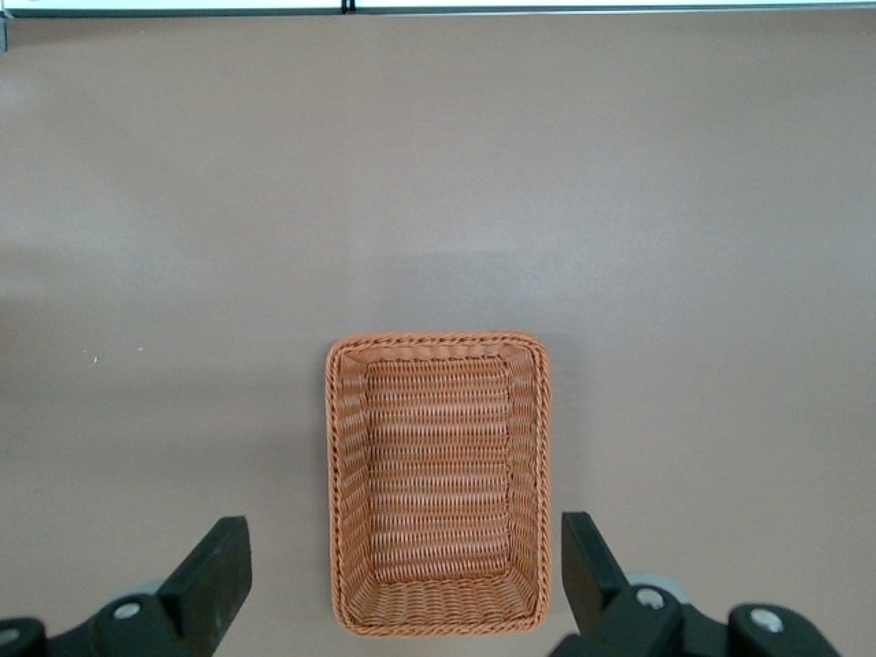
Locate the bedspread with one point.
Not found.
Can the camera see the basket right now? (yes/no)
Yes.
